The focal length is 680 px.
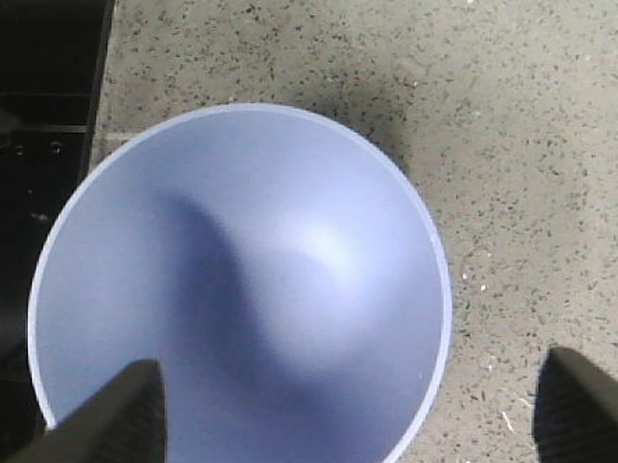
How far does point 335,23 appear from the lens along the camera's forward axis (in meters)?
0.34

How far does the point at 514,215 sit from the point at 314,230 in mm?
90

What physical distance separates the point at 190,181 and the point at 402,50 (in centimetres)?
12.4

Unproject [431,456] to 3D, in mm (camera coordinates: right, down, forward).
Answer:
(52, 94, 286)

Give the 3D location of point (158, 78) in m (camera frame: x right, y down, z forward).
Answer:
(-0.075, -0.077, 0.348)

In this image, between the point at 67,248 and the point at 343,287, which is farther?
the point at 343,287

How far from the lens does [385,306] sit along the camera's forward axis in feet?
0.89

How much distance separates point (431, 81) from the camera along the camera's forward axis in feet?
1.06

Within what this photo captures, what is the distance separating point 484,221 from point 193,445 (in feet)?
0.52

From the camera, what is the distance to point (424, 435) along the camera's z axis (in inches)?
11.37

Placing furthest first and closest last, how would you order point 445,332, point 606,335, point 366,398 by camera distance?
1. point 606,335
2. point 366,398
3. point 445,332

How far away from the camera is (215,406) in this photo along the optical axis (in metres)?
0.29

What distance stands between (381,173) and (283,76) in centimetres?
11.4

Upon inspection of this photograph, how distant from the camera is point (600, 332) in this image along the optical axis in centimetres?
28.6

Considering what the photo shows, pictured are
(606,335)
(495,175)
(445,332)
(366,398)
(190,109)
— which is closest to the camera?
(445,332)

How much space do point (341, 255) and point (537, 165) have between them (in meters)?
0.10

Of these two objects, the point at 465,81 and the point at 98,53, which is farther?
the point at 98,53

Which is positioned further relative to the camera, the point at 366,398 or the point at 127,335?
the point at 127,335

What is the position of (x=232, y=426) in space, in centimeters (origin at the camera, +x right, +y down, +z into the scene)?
(-3.2, 8.1, 28.9)

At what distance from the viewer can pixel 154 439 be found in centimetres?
11.1

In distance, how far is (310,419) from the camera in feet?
0.92

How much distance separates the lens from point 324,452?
0.25m

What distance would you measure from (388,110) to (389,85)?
0.01 m
